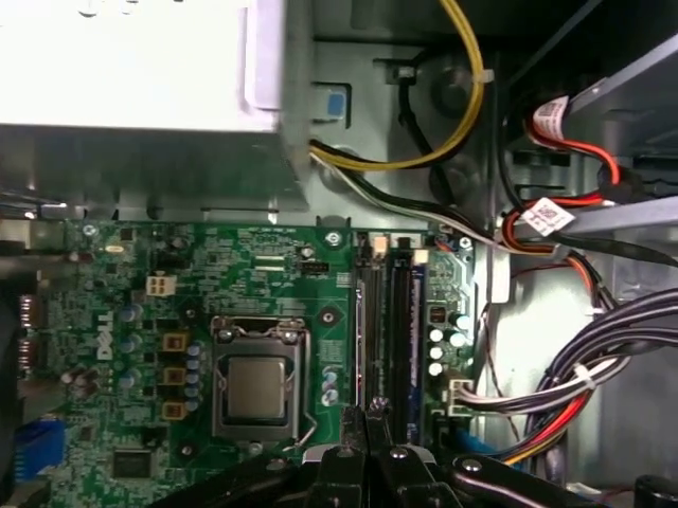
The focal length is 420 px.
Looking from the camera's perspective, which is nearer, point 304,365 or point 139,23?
point 139,23

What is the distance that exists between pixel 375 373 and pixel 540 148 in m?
0.155

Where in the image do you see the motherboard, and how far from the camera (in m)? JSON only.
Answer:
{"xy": [266, 275], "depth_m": 0.229}

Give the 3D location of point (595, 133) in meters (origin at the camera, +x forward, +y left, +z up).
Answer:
(0.198, -0.123, 0.060)

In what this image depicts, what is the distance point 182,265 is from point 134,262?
28 millimetres

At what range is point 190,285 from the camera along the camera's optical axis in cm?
22.8

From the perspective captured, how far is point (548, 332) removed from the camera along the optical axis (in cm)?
24.8

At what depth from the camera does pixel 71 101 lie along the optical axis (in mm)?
88

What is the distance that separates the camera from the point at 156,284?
224 millimetres

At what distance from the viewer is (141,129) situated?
89 mm

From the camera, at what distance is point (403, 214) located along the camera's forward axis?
0.765 ft

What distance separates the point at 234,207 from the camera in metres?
0.225

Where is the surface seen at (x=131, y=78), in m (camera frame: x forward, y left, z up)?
(0.088, 0.043, 0.038)

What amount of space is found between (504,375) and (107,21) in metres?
0.245

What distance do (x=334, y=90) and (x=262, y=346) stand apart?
0.492 feet

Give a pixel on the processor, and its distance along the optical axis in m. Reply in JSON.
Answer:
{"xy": [255, 391], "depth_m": 0.223}

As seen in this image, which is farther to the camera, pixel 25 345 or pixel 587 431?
pixel 587 431

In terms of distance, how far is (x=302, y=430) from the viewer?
0.227 meters

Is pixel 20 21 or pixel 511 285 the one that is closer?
pixel 20 21
